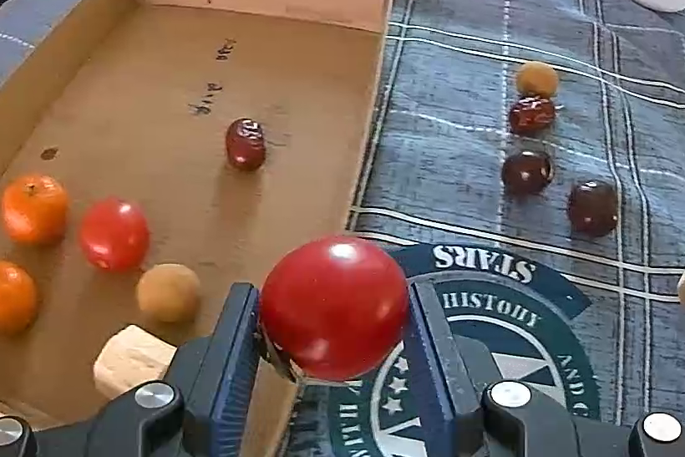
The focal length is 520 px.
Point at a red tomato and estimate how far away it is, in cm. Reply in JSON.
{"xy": [332, 307], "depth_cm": 10.3}
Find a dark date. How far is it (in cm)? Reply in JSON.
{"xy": [245, 142], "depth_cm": 25.5}
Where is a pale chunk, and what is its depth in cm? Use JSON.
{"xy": [129, 359], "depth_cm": 17.0}
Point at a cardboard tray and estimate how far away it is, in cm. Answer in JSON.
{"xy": [271, 2], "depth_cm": 34.5}
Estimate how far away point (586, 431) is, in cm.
7.0
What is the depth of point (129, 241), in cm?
21.2
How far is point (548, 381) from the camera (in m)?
0.20
